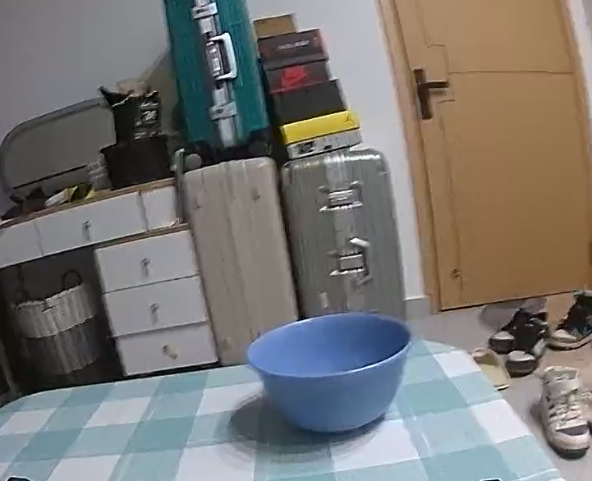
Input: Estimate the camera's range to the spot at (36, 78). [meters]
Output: approx. 2.017 meters
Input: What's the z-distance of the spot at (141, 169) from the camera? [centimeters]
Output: approx. 166.3 centimeters
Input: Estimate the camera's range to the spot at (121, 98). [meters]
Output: approx. 1.657 meters
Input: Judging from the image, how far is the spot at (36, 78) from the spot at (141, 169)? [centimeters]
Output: approx. 90.3 centimeters
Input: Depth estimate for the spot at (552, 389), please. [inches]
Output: approx. 44.0 inches
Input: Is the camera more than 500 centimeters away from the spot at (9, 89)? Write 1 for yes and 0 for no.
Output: 0
